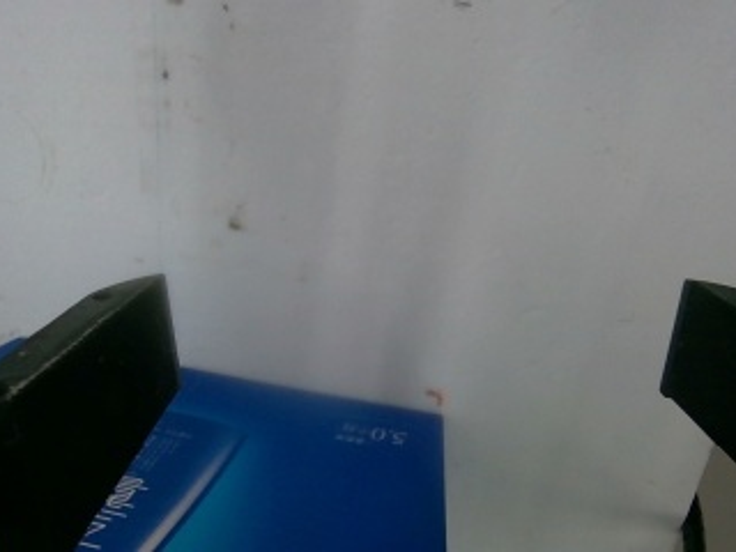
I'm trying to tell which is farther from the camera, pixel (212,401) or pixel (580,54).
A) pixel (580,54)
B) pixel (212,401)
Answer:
B
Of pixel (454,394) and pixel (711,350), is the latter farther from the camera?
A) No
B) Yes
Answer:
A
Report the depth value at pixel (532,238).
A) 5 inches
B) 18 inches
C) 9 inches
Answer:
C
